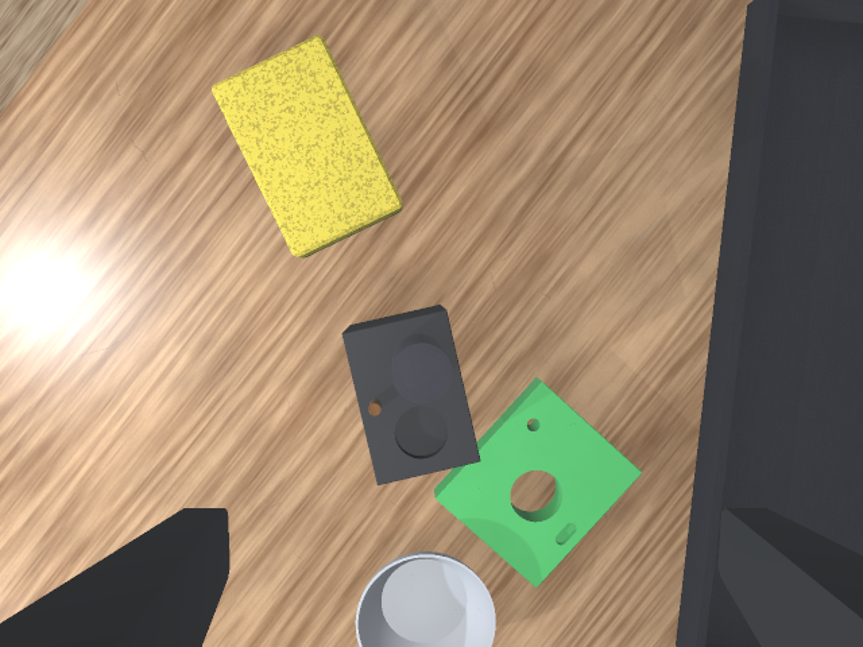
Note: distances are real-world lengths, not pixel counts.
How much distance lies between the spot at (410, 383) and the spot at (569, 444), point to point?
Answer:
152 mm
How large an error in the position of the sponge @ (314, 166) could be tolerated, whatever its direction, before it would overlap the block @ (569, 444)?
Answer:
131 mm
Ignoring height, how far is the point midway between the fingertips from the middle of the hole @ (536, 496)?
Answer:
107 mm
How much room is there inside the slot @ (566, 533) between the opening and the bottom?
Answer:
5 mm
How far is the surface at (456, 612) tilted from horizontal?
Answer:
1°
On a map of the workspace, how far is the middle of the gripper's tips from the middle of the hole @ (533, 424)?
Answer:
76 mm
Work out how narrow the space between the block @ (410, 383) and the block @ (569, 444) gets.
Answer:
6 mm
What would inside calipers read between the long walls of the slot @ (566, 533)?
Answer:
7 mm
